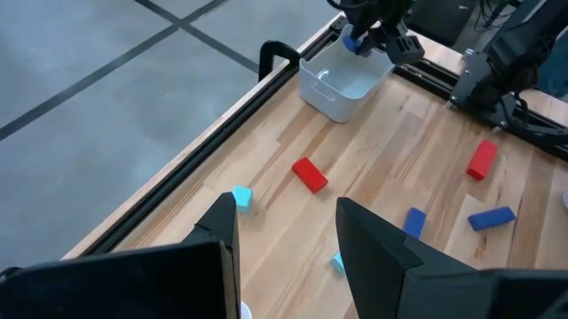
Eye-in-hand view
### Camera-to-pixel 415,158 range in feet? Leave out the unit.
1.8

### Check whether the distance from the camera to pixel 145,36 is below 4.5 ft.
no

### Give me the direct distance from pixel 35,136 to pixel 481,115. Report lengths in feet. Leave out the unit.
6.1

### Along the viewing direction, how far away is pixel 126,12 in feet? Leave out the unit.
6.5

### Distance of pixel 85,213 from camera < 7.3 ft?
yes

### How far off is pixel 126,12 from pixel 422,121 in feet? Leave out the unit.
7.2

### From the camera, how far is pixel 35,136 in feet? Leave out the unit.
4.7

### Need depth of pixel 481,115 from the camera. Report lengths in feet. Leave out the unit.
1.9

